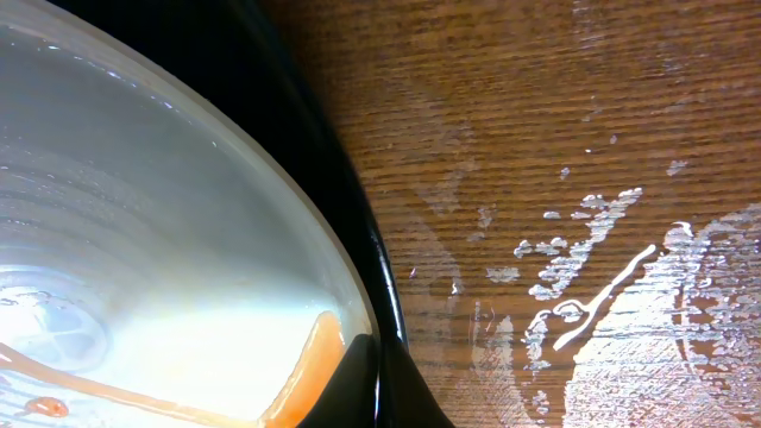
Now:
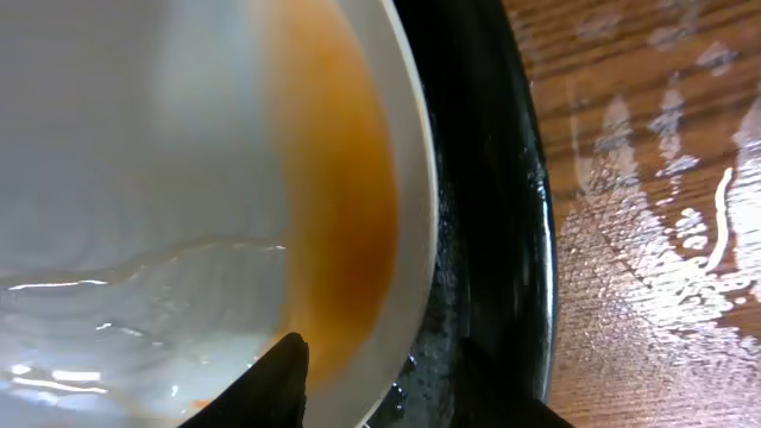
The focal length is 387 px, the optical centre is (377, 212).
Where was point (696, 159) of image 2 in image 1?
[549, 364]
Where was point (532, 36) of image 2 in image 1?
[459, 269]
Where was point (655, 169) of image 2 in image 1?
[523, 364]
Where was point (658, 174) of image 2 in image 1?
[524, 367]
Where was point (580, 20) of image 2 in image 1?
[493, 269]
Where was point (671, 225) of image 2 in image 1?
[527, 398]
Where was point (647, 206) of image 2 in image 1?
[514, 384]
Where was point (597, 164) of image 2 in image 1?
[486, 353]
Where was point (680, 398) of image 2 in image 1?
out of view
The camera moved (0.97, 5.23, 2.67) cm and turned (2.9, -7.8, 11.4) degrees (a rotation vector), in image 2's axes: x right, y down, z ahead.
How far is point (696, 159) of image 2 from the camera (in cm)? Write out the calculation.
In image 1: (549, 364)
Lens distortion: small
Without the rotation = (549, 364) rotated by (-2.9, 7.8, -11.4) degrees = (653, 354)
Disparity in y = 354 − 159 = 195 px
Pixels from centre = 354 − 212 = 142 px
Depth = (focal length × move down − pixels from centre × move ahead) / disparity = (387 × 5.23 − 142 × 2.67) / 195 = (2024.01 − 379.14) / 195 = 1644.87 / 195 = 8.4 cm
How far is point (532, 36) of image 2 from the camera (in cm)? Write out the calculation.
In image 1: (459, 269)
Lens distortion: small
Without the rotation = (459, 269) rotated by (-2.9, 7.8, -11.4) degrees = (529, 268)
Disparity in y = 268 − 36 = 232 px
Pixels from centre = 268 − 212 = 56 px
Depth = (focal length × move down − pixels from centre × move ahead) / disparity = (387 × 5.23 − 56 × 2.67) / 232 = (2024.01 − 149.52) / 232 = 1874.49 / 232 = 8.1 cm
